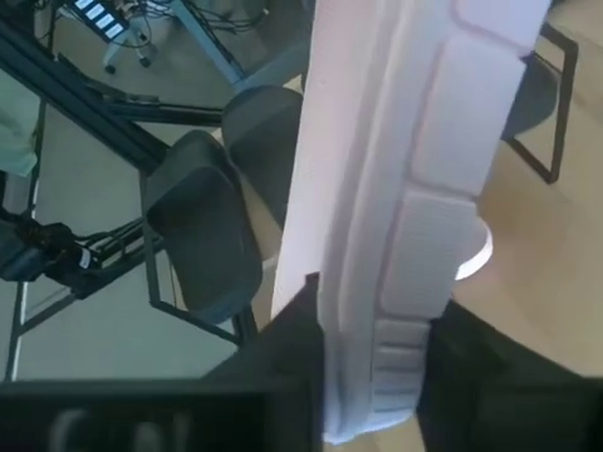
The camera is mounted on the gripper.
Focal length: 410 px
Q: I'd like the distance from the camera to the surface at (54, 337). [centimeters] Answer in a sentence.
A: From the viewpoint of this photo, the surface at (54, 337) is 202.7cm away.
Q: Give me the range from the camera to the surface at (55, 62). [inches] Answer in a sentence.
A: The surface at (55, 62) sits 16.7in from the camera.
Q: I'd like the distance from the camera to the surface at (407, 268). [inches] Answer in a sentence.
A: In camera coordinates, the surface at (407, 268) has a depth of 3.0in.
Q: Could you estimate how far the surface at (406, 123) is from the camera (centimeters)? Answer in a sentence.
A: Relative to the camera, the surface at (406, 123) sits at a depth of 6.8cm.
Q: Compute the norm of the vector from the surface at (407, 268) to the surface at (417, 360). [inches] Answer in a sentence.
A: Taking depth into account, the surface at (407, 268) and the surface at (417, 360) are 0.9in apart.
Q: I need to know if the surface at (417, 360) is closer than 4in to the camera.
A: Yep.
